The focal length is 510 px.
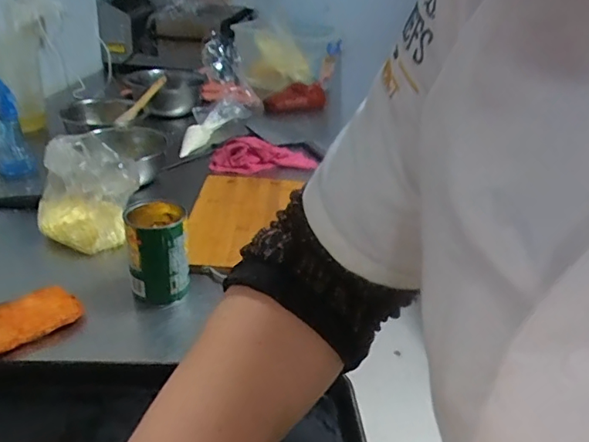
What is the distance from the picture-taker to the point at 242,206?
31.97 inches

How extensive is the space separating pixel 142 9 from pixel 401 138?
4.623 ft

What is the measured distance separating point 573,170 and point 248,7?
1655 mm

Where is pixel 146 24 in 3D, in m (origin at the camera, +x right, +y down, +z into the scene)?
(-0.426, -0.564, 1.451)

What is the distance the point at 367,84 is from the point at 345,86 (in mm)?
178

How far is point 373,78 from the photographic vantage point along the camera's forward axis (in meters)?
1.812

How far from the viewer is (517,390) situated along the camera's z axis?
156 millimetres

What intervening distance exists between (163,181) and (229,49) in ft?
2.221

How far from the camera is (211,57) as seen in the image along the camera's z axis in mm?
1455

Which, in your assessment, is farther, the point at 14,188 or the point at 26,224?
the point at 14,188

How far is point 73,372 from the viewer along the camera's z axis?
49.4 centimetres

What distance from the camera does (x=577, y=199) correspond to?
0.534 feet

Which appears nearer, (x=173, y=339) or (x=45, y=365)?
(x=45, y=365)

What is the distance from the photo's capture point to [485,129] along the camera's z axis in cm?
18.5

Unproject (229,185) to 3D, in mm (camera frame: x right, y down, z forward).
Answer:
(-113, -62, 882)

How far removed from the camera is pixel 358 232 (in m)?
0.300

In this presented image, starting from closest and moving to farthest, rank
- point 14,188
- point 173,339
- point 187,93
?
1. point 173,339
2. point 14,188
3. point 187,93

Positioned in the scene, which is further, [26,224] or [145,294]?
[26,224]

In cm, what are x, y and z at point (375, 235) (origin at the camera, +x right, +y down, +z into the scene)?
(4.7, 0.8, 29.6)

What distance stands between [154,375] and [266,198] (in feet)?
1.279

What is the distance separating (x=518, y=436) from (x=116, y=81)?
1298 millimetres

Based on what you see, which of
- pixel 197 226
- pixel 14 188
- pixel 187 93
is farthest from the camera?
pixel 187 93

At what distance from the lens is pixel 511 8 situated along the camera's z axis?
0.593ft
